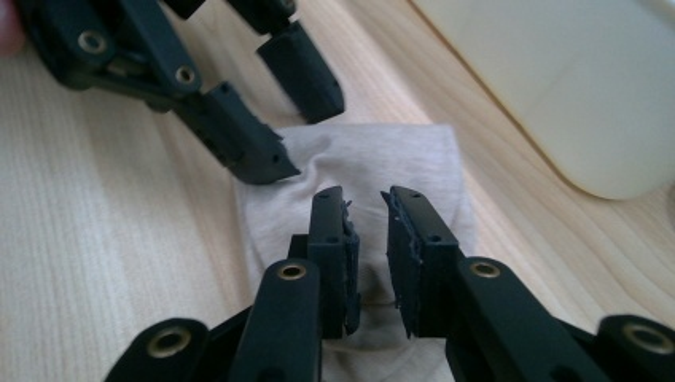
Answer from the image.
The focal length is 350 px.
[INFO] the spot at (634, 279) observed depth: 0.146m.
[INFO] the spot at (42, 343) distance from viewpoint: 0.107m.
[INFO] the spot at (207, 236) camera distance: 0.130m.
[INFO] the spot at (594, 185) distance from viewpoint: 0.154m.
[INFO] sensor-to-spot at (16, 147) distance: 0.138m.
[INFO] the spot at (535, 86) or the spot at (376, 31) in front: The spot at (535, 86).
